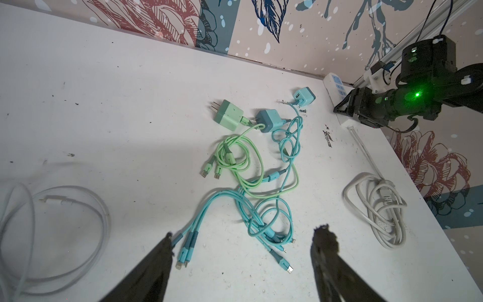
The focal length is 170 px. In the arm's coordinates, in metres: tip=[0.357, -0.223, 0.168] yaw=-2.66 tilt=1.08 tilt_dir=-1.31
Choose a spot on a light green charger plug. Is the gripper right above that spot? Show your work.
Light green charger plug: pixel (229, 117)
Where the gripper would land: (192, 256)
Error right in the picture ≈ 0.033 m
Error up in the picture ≈ 0.203 m
Picture right, in the arm's axes = (cos(yaw), sin(yaw)) = (cos(-2.66), sin(-2.66)) = (-0.886, -0.463)
Picture up, in the arm's axes = (-sin(yaw), cos(yaw)) = (0.463, -0.886)
Move = error right × picture right + error up × picture up = 0.033 × (-0.886, -0.463) + 0.203 × (0.463, -0.886) = (0.065, -0.195) m
New position = tip + move = (0.357, -0.223) + (0.065, -0.195) = (0.422, -0.418) m
Distance to move = √(0.065² + (-0.195)²) = 0.206 m
Lined up (within 0.02 m)? 0.206 ≥ 0.02, so no
